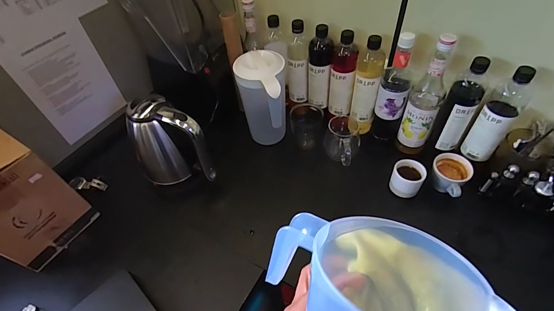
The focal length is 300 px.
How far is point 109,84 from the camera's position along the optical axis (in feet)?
3.03

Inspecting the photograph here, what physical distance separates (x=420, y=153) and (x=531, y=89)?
0.893ft

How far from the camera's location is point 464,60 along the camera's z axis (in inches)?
24.20

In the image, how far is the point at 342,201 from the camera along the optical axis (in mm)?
785

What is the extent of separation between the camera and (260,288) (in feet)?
2.01

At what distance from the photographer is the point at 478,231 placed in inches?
26.24

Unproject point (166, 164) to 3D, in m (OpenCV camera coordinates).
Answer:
(-0.272, 0.022, 0.740)

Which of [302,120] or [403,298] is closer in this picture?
[403,298]

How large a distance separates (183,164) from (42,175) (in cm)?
27.9

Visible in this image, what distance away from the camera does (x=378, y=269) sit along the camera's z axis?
0.32 m

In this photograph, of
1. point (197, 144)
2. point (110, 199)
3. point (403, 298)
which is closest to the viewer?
point (403, 298)

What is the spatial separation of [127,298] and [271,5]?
745mm

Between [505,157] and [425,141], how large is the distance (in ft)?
0.55

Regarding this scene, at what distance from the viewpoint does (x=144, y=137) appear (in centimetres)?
68.1

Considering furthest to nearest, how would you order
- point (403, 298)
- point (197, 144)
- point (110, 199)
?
point (110, 199), point (197, 144), point (403, 298)

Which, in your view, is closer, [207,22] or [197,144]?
[197,144]

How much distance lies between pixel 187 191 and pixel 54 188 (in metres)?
0.28

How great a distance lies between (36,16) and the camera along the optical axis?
71.2 centimetres

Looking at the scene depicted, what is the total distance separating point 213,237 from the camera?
718 mm

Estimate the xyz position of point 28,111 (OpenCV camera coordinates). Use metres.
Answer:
(-0.634, -0.112, 0.767)

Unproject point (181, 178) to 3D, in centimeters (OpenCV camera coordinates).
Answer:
(-24.3, 5.9, 76.6)

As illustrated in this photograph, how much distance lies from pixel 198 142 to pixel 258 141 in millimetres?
221

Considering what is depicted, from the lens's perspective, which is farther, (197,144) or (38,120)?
(38,120)
